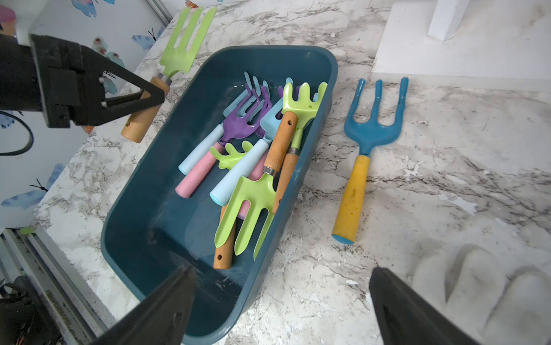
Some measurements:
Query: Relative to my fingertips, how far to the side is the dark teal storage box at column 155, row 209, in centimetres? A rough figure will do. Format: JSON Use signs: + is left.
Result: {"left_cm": 20}
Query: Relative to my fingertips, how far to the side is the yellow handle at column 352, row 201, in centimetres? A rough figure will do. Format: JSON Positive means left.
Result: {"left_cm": -8}
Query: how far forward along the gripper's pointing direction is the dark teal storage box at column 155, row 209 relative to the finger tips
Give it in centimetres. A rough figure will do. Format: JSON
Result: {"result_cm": 20}
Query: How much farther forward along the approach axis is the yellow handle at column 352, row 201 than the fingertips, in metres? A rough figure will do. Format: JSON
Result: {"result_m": 0.12}
